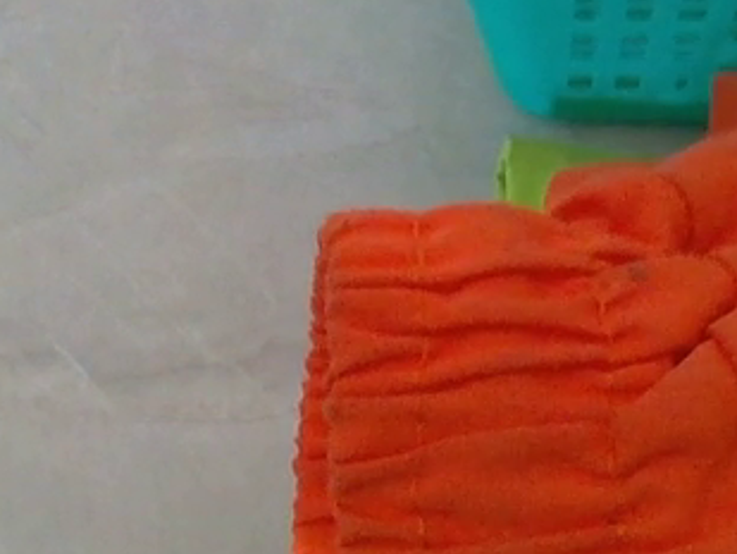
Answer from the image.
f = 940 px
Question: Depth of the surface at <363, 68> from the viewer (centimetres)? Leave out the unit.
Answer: 25.8

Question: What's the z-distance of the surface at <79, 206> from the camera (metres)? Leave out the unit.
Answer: 0.238

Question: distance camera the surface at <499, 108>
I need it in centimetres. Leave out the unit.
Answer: 24.3

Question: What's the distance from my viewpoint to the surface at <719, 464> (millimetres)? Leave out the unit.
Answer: 90

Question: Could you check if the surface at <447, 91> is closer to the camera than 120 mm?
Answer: No

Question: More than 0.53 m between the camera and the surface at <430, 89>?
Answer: No

